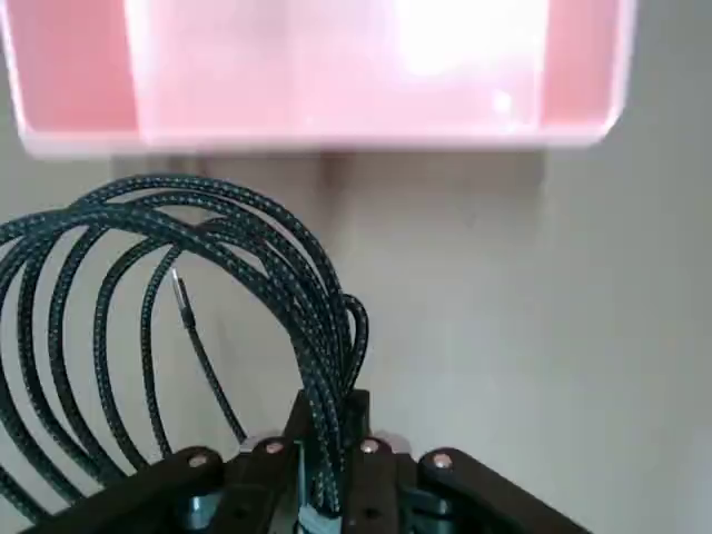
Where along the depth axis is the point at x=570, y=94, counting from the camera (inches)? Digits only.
9.7
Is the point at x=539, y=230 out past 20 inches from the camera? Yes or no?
No
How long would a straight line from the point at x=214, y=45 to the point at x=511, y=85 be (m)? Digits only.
0.218
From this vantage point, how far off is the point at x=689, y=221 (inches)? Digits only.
12.3
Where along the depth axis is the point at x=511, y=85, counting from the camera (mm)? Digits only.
301
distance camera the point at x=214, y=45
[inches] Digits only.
12.5
